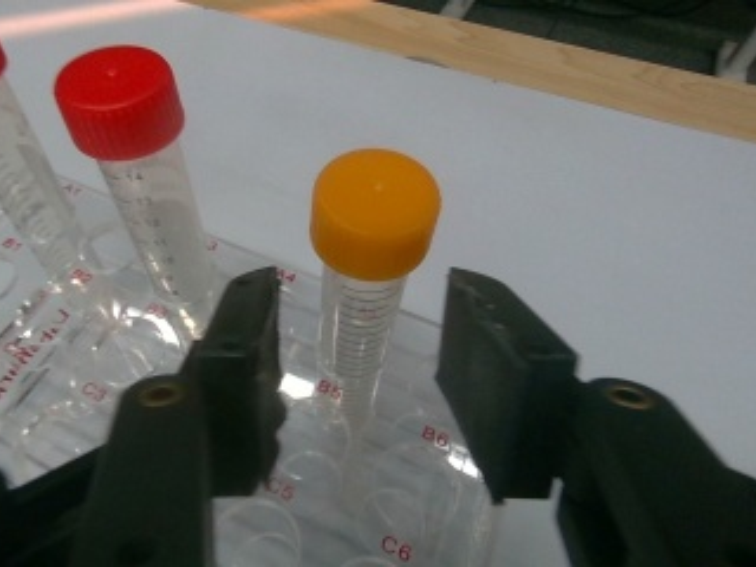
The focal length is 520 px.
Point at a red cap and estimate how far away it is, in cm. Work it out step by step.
Position in the image: (114, 86)
Edges: (64, 121), (174, 85)
Span in the image = √((174 - 64)² + (121 - 85)²) = 116 px
Real span ≈ 2.0 cm
Distance = focal length × real span / span in the image = 520 × 2.0 / 116 = 9.0 cm
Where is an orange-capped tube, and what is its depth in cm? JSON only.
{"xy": [376, 194], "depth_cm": 8.1}
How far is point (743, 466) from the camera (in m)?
0.175
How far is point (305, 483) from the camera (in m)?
0.151
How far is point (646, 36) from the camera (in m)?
1.485
